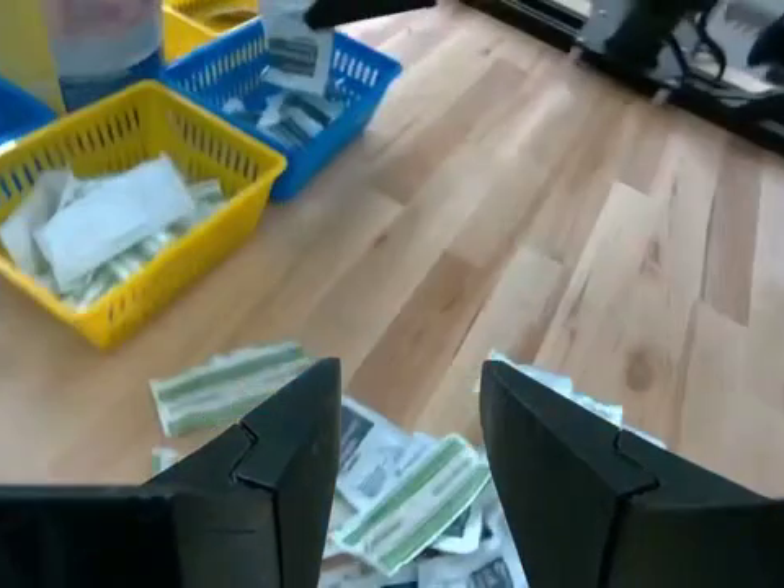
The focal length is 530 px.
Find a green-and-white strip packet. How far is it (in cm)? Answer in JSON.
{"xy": [391, 531], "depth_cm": 24.5}
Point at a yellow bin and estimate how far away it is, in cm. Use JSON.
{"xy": [144, 123], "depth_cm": 34.1}
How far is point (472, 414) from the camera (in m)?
0.30
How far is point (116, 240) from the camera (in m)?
0.27
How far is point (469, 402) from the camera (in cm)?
30.7
